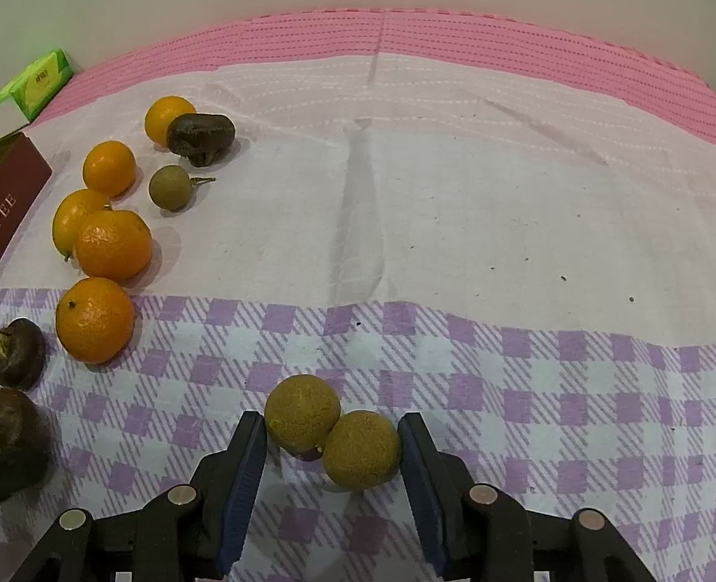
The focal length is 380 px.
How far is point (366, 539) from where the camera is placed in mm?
105

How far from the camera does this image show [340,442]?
0.333ft

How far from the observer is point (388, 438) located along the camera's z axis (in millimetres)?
103

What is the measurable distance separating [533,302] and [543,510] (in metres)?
0.084

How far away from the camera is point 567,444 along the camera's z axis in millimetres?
117

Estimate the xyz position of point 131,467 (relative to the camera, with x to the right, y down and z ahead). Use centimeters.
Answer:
(-8.9, 6.9, 11.9)

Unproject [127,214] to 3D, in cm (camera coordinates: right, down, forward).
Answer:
(-10.7, -3.8, 15.2)

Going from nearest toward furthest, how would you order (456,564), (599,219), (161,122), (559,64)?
(456,564)
(599,219)
(161,122)
(559,64)

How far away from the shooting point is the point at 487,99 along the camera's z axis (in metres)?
0.234

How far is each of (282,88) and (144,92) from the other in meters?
0.157

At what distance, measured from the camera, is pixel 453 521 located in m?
0.068

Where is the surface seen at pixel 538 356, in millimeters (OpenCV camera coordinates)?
(72, 24, 136)

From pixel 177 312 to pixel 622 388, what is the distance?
194 mm

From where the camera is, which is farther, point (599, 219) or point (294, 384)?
point (599, 219)

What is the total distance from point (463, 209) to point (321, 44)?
9.64 inches

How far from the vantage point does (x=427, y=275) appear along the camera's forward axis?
15.7 centimetres

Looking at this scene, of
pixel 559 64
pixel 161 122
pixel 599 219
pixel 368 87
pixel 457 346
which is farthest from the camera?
pixel 559 64

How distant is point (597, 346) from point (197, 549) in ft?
0.517

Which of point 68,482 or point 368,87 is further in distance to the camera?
point 368,87

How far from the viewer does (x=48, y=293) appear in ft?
0.546

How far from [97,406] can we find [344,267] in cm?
12.6

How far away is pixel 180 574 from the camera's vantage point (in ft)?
0.156

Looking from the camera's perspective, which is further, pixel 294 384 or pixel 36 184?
pixel 36 184
